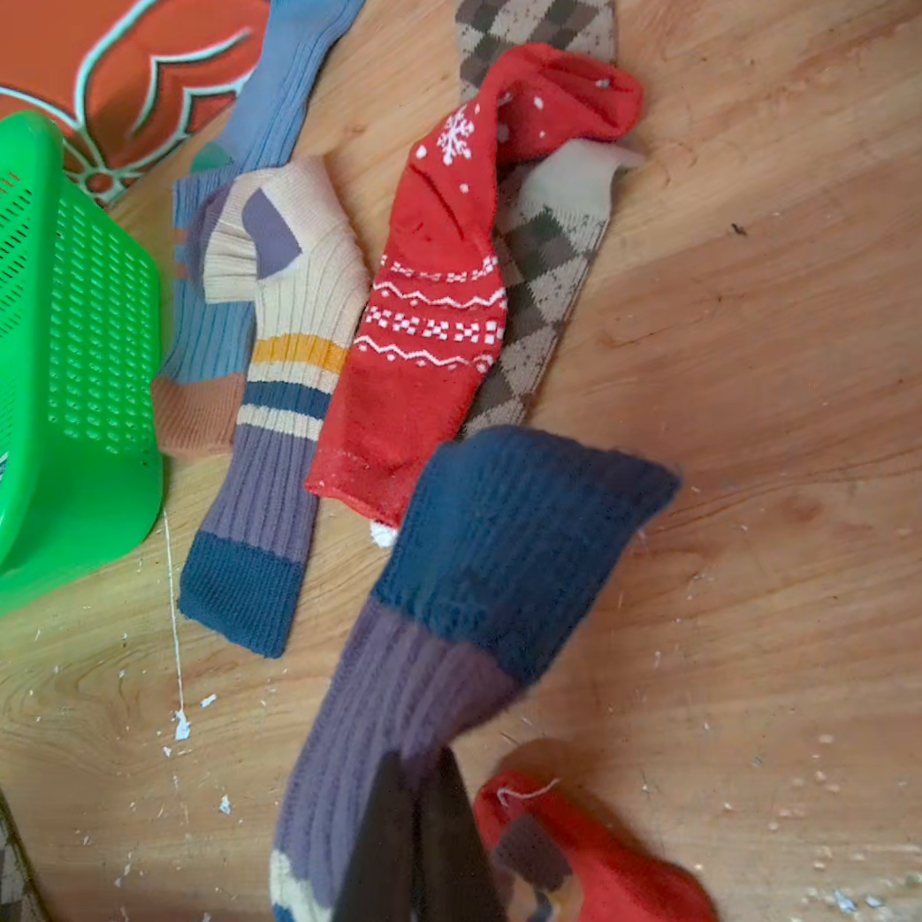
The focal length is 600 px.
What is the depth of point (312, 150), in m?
0.355
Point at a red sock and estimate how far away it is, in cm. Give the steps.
Position in the image: (552, 96)
Endpoints: (317, 494), (571, 53)
Size in pixels = √((571 − 317)² + (494 − 53)²) = 509 px
Physical size ≈ 20.9 cm
Distance from the camera = focal length × physical size / size in pixels = 600 × 20.9 / 509 = 24.6 cm
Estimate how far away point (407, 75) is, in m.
0.328
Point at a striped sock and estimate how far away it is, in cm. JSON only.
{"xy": [281, 244], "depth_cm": 31.3}
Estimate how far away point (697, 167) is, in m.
0.227
